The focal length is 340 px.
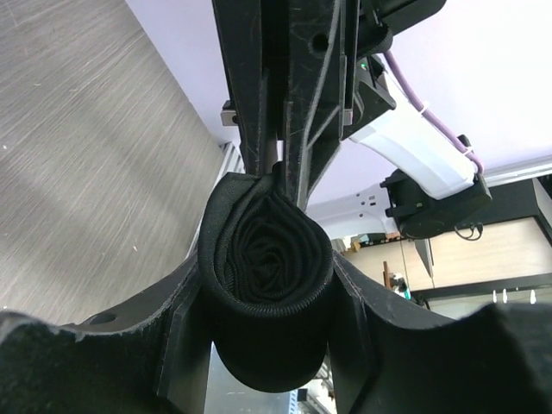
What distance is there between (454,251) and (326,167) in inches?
157.98

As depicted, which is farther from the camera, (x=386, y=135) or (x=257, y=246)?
(x=386, y=135)

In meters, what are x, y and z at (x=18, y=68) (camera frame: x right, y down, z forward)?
(-0.292, -0.159, 0.379)

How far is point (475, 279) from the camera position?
3478mm

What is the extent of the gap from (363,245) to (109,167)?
153.90 inches

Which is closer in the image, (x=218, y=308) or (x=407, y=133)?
(x=218, y=308)

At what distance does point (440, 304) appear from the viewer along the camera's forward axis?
352.2 centimetres

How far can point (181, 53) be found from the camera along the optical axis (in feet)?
2.156

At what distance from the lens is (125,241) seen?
46.3cm

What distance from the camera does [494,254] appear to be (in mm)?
3528

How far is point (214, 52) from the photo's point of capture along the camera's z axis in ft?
2.140

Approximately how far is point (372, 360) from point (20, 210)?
0.400 m

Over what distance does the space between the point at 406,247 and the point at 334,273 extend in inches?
159.25

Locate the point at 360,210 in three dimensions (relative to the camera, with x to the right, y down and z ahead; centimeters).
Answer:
(11.9, 0.3, 48.6)

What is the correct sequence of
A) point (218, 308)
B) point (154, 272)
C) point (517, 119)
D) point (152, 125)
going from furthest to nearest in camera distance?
1. point (517, 119)
2. point (152, 125)
3. point (154, 272)
4. point (218, 308)

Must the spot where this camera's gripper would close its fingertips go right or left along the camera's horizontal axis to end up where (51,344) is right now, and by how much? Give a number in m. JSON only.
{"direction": "left", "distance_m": 0.024}

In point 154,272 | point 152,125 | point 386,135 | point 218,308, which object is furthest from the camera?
point 152,125

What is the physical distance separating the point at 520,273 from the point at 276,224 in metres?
4.114

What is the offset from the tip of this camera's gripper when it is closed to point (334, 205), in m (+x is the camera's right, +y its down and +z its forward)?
(0.089, -0.023, 0.355)

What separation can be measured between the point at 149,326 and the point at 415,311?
0.055 metres

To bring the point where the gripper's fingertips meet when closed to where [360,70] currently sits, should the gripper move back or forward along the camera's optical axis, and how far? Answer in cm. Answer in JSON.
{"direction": "forward", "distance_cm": 11.6}

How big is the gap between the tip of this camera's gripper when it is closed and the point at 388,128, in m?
0.221

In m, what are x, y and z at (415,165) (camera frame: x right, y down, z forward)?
(0.152, -0.048, 0.371)

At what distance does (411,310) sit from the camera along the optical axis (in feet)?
0.247

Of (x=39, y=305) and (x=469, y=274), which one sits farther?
(x=469, y=274)

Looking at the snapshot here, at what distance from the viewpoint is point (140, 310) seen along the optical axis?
7.6 cm

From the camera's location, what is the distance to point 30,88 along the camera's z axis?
38.7 cm
